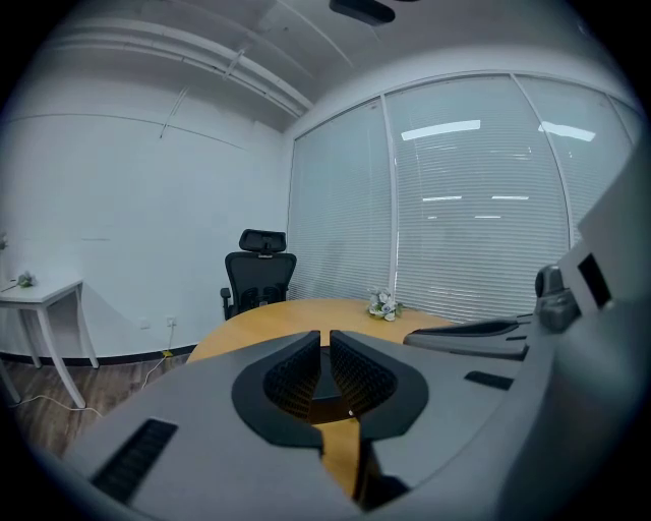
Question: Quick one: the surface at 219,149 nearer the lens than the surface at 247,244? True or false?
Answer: False

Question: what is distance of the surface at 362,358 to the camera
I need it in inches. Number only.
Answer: 2.9

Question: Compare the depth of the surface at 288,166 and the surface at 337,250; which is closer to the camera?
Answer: surface at 337,250

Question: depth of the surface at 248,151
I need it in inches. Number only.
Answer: 54.0

